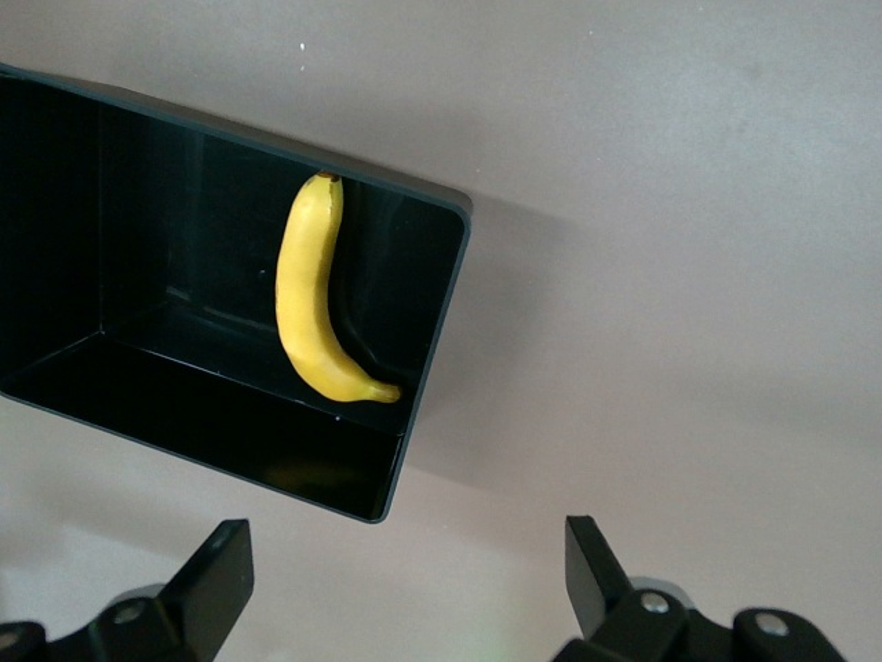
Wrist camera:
[request] vertical offset, wrist-cam image, gripper line to the box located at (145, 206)
Report lengths in cm. Reply in plain English.
[reply] The vertical component of the box's offset from the gripper axis, in the wrist image, is 13.2 centimeters up.
[request] L/R offset to the box from the tips? Report lengths in cm. Reply in plain English.
[reply] In the left-right direction, the box is displaced from the claw by 23.2 centimeters to the left.
[request] Should the end effector go left or right so it's aligned with the banana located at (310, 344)? Reply in plain English.
[reply] Measured against the claw, the banana lies left.
